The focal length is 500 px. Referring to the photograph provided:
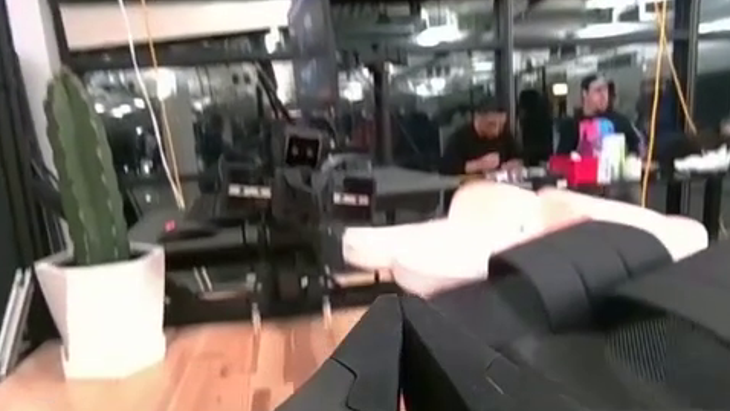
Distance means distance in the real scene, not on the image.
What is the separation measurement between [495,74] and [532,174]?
5.592 ft

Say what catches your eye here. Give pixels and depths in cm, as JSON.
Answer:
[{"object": "black slide", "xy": [639, 321], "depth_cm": 19.7}]

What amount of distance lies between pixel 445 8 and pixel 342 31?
821mm

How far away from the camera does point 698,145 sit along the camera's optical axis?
111.94 inches

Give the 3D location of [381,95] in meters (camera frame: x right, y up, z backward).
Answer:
(0.050, 0.346, -1.588)

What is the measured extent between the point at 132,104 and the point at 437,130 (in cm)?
231.2

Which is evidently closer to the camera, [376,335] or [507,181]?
[376,335]

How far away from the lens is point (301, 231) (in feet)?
2.437

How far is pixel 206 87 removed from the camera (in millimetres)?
3681

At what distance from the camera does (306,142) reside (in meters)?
0.630

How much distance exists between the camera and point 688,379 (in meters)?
0.166

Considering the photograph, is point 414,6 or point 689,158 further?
point 414,6

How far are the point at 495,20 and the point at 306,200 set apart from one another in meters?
3.861

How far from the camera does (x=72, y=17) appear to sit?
11.780 feet

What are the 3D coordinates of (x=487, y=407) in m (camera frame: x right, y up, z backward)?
(0.015, -0.025, -0.059)

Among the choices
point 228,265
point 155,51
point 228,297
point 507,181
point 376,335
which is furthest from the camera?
point 155,51

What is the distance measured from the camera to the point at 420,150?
12.506 feet

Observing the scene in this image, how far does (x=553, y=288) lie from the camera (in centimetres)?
23.6
